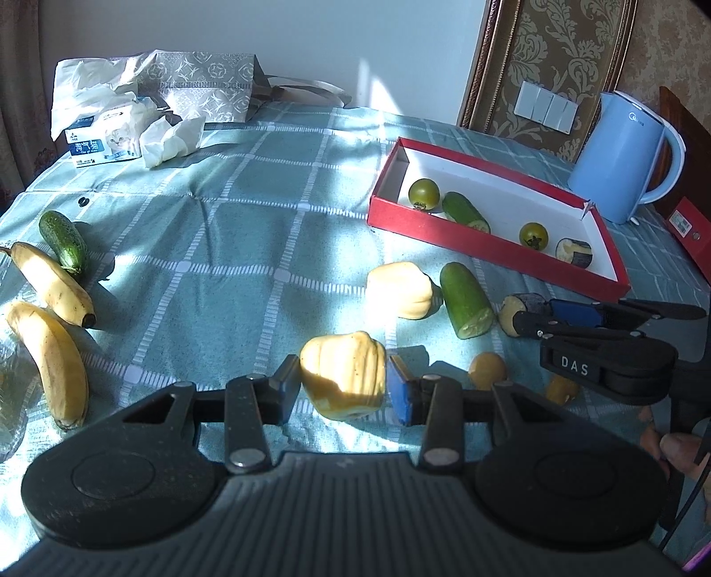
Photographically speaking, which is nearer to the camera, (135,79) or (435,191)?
(435,191)

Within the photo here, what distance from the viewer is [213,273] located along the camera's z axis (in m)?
0.261

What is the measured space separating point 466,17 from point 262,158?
0.594m

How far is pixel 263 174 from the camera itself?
0.379 meters

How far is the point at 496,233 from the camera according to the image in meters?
0.352

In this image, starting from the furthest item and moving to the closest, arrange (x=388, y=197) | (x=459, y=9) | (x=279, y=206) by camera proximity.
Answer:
(x=459, y=9) > (x=388, y=197) > (x=279, y=206)

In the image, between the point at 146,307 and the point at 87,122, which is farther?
the point at 87,122

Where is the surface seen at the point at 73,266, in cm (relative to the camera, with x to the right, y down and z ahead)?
(-23.7, -1.4, 21.8)

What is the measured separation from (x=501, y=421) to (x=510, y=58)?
30.83 inches

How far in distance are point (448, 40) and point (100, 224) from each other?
0.772 meters

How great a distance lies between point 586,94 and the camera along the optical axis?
1.845 ft

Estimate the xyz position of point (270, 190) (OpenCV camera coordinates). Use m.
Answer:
(-0.082, -0.102, 0.354)

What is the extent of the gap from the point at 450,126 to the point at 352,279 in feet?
1.705

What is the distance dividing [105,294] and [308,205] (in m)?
0.221

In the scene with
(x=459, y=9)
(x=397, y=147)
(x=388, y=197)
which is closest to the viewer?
(x=388, y=197)

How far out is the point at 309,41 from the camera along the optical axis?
0.627 m

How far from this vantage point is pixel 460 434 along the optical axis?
0.067m

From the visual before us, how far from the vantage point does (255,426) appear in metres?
0.071

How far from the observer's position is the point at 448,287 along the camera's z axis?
258mm

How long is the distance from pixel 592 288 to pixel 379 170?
0.992 ft

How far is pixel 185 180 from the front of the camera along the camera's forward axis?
13.96 inches

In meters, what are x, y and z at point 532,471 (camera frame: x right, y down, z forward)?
(0.038, 0.038, 0.050)

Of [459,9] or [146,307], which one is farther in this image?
[459,9]
